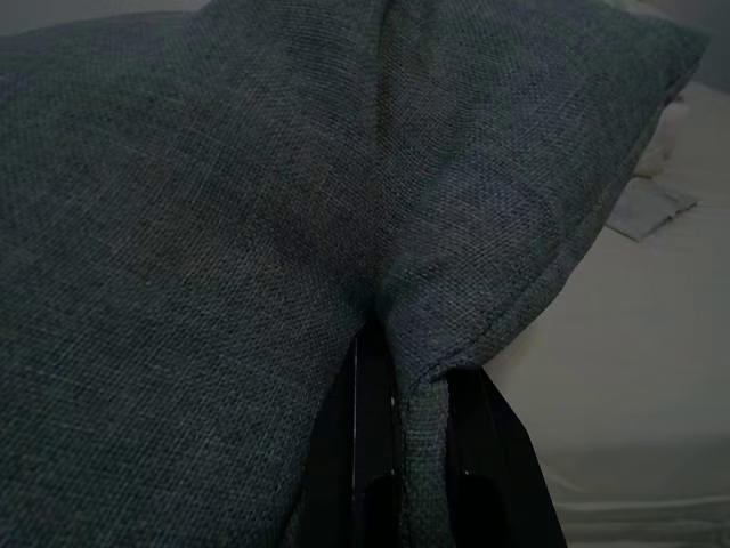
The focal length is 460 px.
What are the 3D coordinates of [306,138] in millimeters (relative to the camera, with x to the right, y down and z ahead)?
(-11, -26, 95)

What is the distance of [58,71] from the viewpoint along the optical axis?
95 mm

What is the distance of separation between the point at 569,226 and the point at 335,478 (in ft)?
0.20

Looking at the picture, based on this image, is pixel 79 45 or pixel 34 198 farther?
pixel 79 45

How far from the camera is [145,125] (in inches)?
3.46

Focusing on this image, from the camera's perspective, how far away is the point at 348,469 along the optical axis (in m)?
0.07

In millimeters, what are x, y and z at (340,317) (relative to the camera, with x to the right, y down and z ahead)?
(-4, 11, 97)

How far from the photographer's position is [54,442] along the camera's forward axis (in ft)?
0.23

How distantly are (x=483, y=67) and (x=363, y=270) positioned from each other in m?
0.05

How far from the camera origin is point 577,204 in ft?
0.30

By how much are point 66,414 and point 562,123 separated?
0.336 ft

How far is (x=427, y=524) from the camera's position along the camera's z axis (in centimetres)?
6.7

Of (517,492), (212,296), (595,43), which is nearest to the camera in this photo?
(517,492)

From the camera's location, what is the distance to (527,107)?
0.10m

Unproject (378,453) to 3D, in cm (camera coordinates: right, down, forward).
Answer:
(0.2, 2.7, 6.7)

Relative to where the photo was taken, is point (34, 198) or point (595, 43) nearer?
point (34, 198)

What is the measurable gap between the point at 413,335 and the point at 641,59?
0.09 metres

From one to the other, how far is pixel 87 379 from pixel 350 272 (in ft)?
0.17

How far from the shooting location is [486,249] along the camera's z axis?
0.08 meters

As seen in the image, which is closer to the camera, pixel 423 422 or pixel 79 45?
pixel 423 422

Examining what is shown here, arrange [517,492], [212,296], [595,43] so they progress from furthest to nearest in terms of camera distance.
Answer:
[595,43]
[212,296]
[517,492]

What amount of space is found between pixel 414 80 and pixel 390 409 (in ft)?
0.24

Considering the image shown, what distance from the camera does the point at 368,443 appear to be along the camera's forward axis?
0.07 metres
